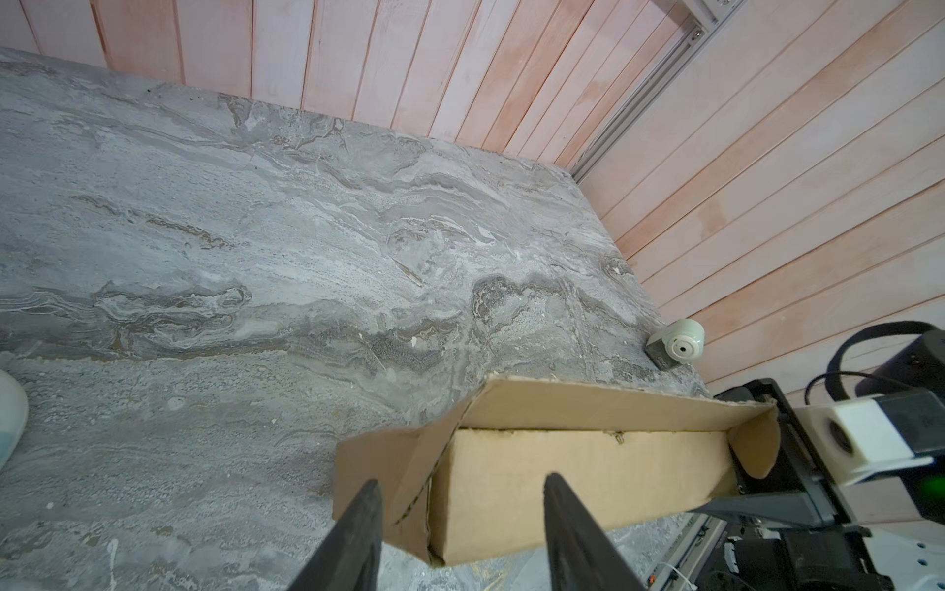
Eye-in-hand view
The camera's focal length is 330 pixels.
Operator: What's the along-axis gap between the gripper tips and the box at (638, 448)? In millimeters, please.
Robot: roughly 82 millimeters
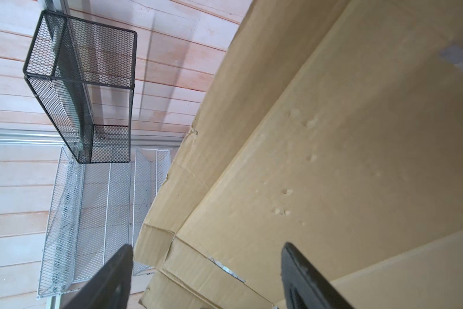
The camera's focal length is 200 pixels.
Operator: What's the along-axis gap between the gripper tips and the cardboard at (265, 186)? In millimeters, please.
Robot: roughly 78 millimeters
